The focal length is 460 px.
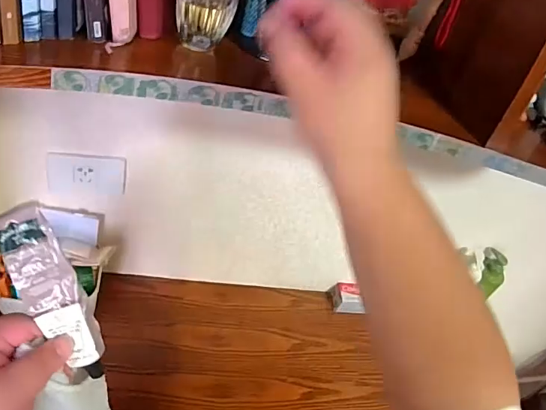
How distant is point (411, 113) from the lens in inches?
21.76

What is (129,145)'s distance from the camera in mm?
649

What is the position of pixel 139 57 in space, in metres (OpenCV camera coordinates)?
(-0.117, -0.139, 0.396)

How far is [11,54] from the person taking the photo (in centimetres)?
34.6

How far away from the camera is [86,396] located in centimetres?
32.4

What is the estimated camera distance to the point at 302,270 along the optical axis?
2.907 feet

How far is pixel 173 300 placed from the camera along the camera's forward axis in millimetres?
871

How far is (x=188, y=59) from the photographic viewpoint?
1.327 feet

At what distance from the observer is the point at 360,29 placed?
0.265m

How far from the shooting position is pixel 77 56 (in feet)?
1.239
